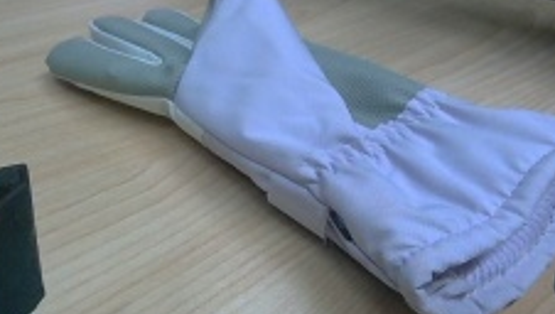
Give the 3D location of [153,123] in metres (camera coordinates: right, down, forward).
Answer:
(-0.058, -0.015, 0.247)

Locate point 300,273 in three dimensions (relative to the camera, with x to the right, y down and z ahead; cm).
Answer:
(0.7, 3.8, 17.4)

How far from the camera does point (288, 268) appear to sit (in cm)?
17.6

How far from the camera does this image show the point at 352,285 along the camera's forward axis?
0.172 meters

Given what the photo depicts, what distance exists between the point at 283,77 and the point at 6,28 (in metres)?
0.226

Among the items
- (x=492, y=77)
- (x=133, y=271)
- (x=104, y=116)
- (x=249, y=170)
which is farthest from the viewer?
(x=492, y=77)

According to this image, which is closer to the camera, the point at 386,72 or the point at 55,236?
the point at 55,236

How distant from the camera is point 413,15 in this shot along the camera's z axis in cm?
39.1

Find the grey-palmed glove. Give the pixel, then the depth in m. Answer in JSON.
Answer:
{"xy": [318, 138], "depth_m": 0.184}

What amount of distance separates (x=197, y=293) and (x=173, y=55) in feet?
0.416

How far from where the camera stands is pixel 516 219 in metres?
0.161

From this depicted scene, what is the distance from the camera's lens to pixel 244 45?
219mm

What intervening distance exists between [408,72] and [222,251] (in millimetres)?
179

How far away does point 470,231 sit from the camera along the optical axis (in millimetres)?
154

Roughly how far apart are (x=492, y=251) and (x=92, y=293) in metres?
0.120

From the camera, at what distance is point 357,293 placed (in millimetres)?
170

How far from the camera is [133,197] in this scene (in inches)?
7.91

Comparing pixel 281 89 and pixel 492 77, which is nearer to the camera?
pixel 281 89
